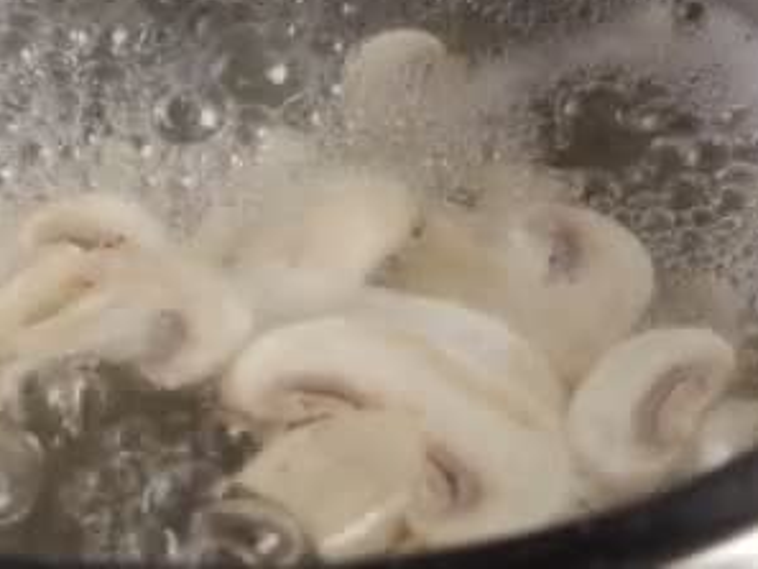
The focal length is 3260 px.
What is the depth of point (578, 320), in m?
0.462
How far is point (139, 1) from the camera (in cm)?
52.8
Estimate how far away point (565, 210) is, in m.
0.475
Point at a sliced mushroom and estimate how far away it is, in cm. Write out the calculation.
Location: (447, 412)
Endpoints: (256, 340), (567, 509)
Apparent size = √((567 − 256)² + (509 − 340)²) = 354 px
True size ≈ 4.7 cm
Distance from the camera = focal length × true size / apparent size = 3260 × 4.7 / 354 = 43.3 cm
